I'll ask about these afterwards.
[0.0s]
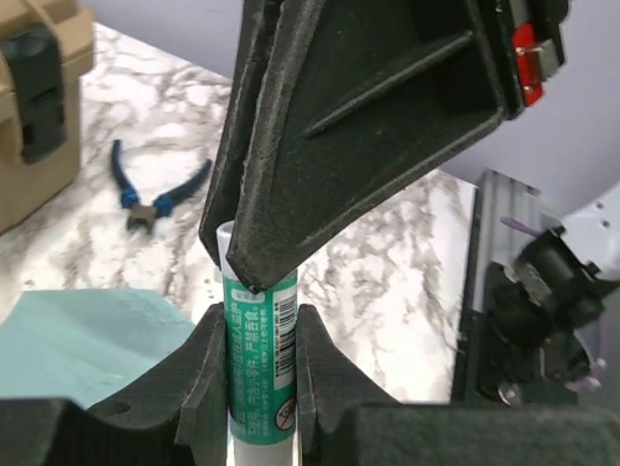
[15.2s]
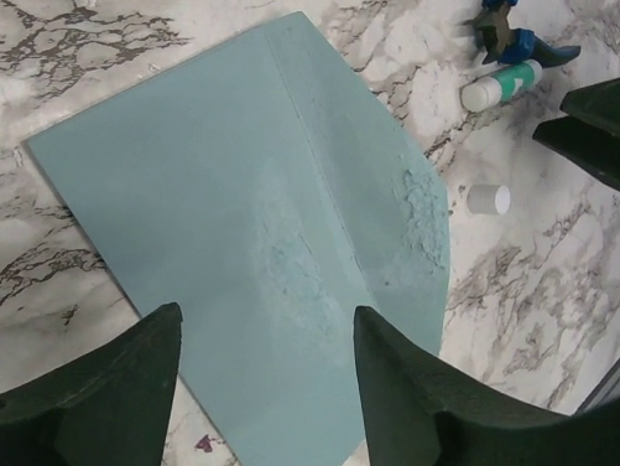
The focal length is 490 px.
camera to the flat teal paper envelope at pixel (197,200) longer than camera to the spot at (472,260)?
no
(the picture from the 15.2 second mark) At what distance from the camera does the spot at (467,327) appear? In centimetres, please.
around 34.8 centimetres
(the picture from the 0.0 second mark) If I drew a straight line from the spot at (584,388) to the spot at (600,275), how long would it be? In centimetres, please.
around 17.5 centimetres
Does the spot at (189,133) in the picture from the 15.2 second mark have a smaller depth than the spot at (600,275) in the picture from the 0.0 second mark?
yes
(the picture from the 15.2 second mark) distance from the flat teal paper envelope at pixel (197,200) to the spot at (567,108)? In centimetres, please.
around 22.6 centimetres
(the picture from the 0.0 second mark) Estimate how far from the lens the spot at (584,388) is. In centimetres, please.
around 54.2 centimetres
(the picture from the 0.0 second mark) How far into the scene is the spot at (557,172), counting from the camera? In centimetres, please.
around 75.7 centimetres
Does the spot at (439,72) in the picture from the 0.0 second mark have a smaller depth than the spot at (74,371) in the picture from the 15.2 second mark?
no
